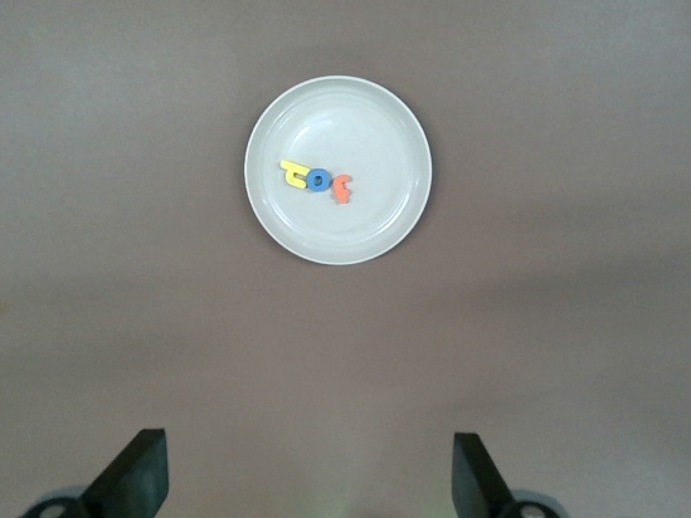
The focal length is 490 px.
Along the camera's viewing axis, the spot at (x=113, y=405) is 25 in out.
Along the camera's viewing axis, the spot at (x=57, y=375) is 24 in out.
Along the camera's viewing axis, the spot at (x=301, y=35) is 20 in out.
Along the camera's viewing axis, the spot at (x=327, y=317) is 23 in out.
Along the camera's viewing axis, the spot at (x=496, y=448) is 25 in out.
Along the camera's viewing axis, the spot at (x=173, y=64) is 20 in out.
